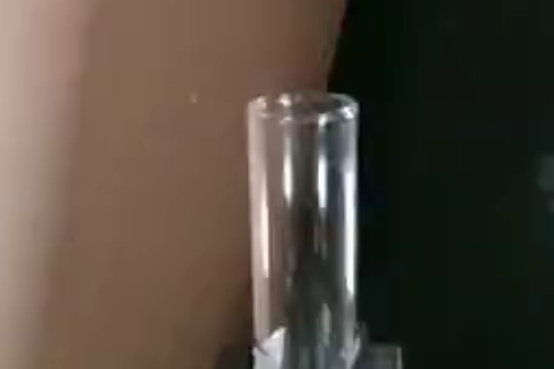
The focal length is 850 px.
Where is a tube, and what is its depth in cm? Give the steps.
Pixel: (302, 136)
Edge pixels: (254, 360), (354, 360)
Apparent size = 354 − 254 = 100 px
True size ≈ 1.8 cm
Depth = focal length × true size / apparent size = 850 × 1.8 / 100 = 15.3 cm
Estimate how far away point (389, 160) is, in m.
1.410
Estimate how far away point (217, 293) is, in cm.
107.3
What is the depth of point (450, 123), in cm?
137.6
